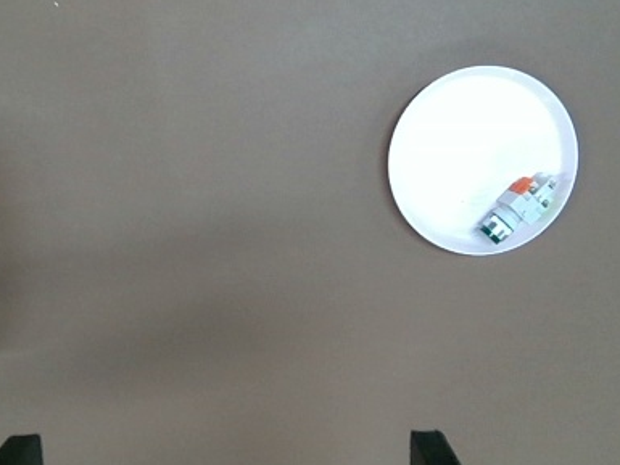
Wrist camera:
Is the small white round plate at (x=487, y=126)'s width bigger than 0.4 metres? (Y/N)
N.
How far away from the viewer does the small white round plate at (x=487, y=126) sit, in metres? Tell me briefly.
Approximately 0.613 metres.
